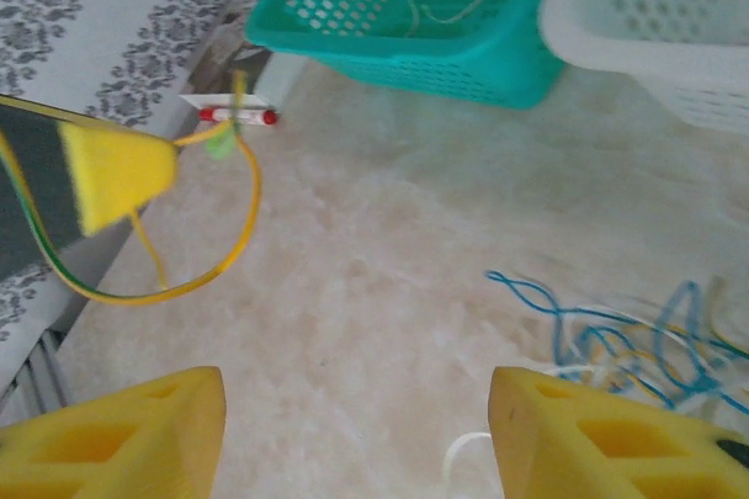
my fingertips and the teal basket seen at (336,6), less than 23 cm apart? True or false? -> False.
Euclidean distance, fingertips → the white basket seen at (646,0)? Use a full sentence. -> The gap from the gripper tips to the white basket seen at (646,0) is around 237 mm.
